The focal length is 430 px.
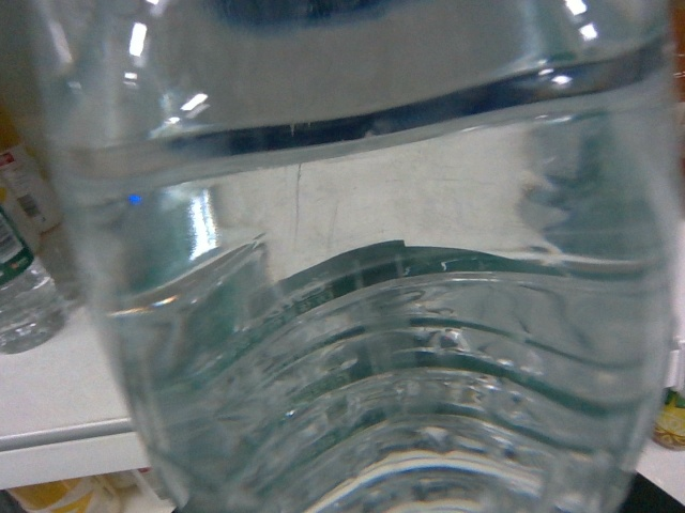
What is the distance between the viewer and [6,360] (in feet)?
1.11

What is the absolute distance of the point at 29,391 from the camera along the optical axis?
309 mm

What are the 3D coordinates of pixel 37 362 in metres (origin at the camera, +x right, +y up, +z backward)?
(-0.245, -0.078, -0.333)

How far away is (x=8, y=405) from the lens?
0.986ft

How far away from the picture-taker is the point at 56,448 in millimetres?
272

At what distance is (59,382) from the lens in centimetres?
31.3

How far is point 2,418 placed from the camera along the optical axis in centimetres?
29.2

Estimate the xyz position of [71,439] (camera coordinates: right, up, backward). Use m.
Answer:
(-0.180, -0.114, -0.274)

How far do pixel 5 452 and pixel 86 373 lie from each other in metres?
0.06

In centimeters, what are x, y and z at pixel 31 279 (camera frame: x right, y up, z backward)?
(-25.2, -1.2, -33.6)

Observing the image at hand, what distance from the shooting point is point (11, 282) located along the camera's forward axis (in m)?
0.32

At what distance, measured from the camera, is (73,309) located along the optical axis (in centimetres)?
38.3

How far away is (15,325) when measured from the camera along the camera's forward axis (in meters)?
0.33
